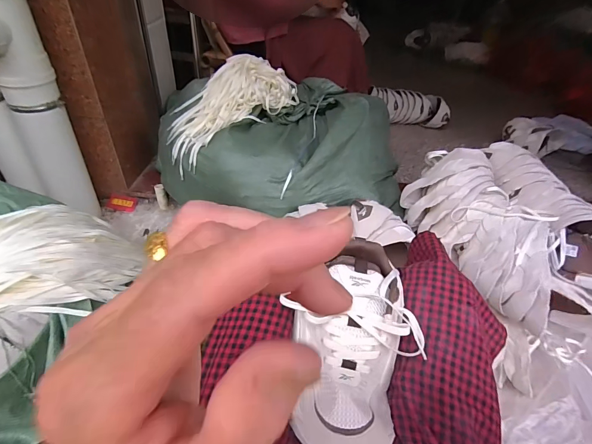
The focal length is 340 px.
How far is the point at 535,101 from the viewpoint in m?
1.77

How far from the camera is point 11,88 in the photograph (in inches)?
29.56

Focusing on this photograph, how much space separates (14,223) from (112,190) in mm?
550

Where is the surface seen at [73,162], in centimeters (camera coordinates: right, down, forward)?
(-59.5, -15.8, 90.5)

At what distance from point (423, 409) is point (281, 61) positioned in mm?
1163

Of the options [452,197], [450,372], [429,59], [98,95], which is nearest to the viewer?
[450,372]

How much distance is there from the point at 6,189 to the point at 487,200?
38.59 inches

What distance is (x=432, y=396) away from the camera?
13.81 inches

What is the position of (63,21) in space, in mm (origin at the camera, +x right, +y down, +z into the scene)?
(-526, -455, 768)

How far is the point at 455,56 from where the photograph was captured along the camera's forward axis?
7.383ft

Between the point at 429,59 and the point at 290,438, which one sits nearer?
the point at 290,438

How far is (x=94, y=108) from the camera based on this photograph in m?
0.90

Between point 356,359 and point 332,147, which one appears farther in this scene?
point 332,147

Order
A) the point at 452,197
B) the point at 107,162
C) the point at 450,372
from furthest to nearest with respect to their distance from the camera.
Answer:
the point at 107,162
the point at 452,197
the point at 450,372

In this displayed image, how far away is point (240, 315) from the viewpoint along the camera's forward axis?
39.8cm

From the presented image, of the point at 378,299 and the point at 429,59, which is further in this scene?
the point at 429,59

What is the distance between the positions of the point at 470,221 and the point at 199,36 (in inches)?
47.86

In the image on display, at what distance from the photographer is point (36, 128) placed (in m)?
0.82

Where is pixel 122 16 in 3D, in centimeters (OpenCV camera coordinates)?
(-47.0, -55.8, 92.1)

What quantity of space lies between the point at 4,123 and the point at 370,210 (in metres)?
0.90

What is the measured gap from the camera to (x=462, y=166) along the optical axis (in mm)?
792

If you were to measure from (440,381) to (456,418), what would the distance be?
1.38 inches

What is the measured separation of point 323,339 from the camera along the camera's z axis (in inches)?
14.51
